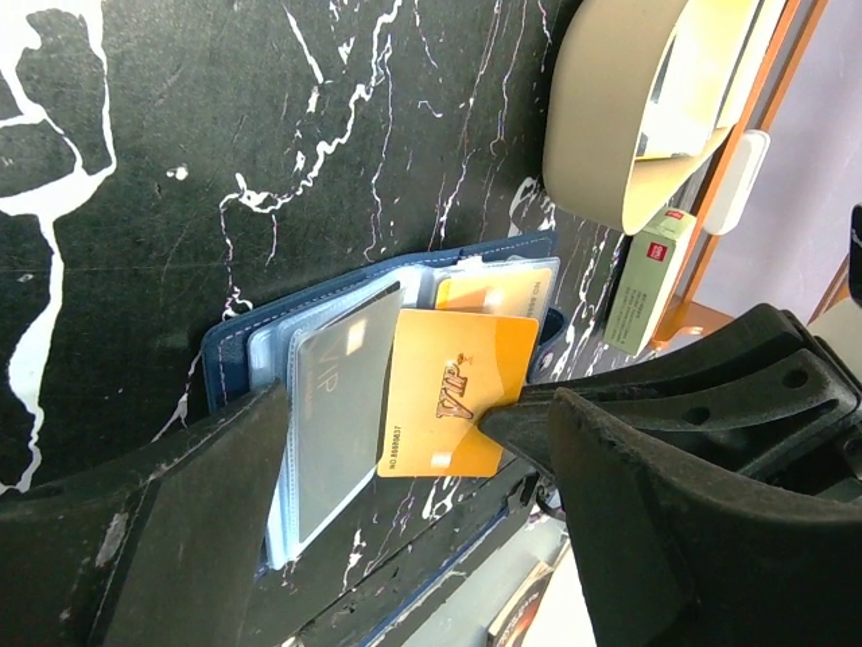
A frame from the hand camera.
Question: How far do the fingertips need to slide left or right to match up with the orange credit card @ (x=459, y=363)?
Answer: right by 16 millimetres

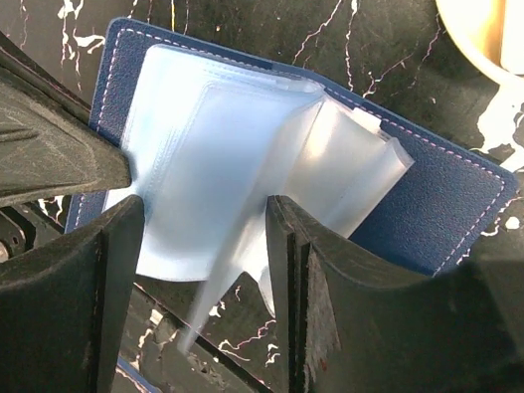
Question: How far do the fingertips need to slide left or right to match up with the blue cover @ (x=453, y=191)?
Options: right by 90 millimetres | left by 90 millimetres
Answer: right by 90 millimetres

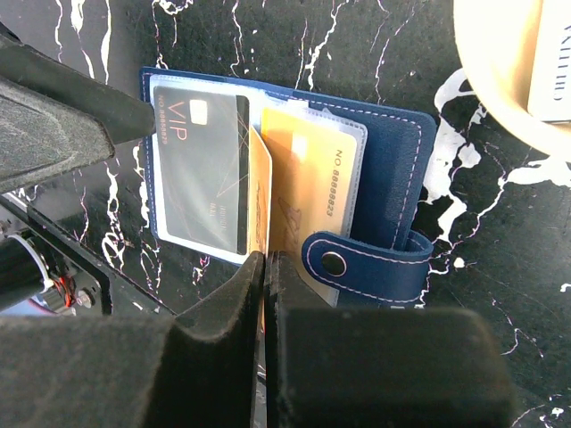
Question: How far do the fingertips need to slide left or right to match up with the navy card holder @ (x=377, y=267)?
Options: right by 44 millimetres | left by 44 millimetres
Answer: right by 44 millimetres

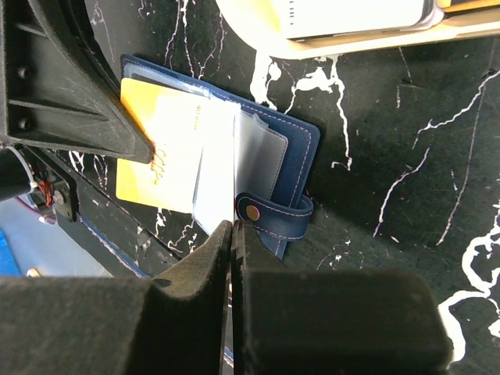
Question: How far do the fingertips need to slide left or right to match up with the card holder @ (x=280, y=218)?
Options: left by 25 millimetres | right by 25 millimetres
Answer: right by 25 millimetres

